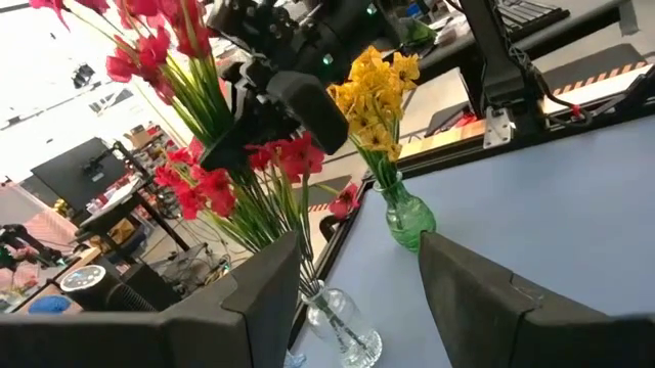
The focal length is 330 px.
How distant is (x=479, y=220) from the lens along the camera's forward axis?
52.8 centimetres

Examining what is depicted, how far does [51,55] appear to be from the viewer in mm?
3990

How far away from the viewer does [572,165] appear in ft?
1.69

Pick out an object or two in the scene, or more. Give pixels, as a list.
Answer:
- clear vase (338,322)
- top blossoms (154,51)

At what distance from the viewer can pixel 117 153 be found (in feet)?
10.83

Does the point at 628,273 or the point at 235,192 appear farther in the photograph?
the point at 628,273

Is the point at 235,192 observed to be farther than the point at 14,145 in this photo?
No

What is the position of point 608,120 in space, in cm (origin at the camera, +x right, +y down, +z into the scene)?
(46.1, -11.1, 54.3)

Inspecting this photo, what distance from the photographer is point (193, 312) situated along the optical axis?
0.187 feet

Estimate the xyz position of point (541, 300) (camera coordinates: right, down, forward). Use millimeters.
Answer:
(40, 21, 62)

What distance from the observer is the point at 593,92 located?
0.61 metres

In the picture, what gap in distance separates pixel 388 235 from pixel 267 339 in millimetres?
574

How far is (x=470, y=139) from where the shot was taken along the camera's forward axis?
73.0 centimetres

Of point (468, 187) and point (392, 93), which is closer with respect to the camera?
point (392, 93)

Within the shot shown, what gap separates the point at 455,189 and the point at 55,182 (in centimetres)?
318.6

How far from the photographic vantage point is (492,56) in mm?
544

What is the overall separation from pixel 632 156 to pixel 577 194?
0.10 metres

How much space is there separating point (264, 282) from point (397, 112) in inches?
13.42
